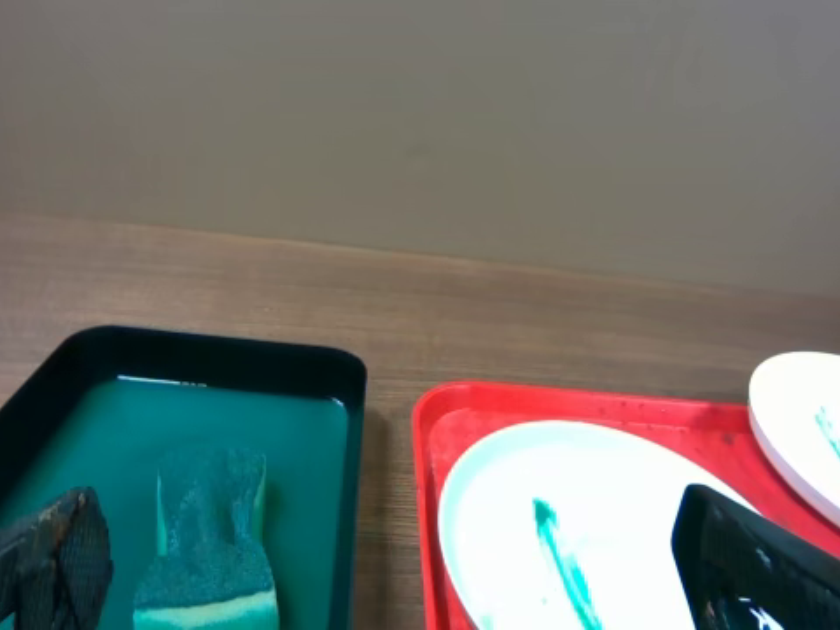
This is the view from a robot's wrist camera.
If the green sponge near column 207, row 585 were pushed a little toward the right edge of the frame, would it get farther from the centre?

no

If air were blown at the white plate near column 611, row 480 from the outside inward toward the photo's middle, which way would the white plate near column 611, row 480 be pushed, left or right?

left

